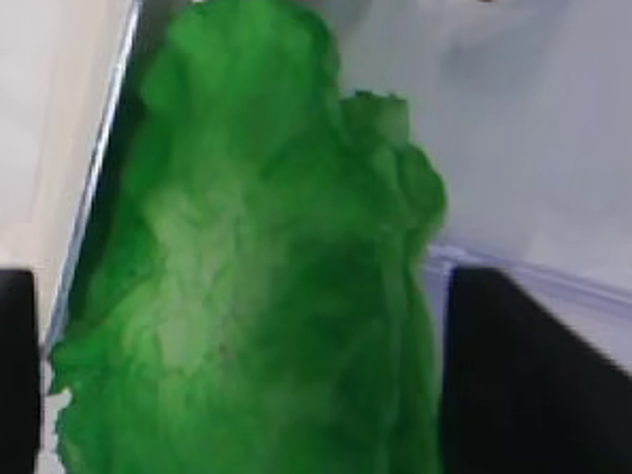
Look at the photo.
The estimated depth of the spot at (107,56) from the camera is 23 cm.
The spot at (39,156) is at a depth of 24 cm.
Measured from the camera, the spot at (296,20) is 17 cm away.
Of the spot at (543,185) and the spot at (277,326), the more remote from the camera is the spot at (543,185).
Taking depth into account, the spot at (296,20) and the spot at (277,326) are 5 cm apart.
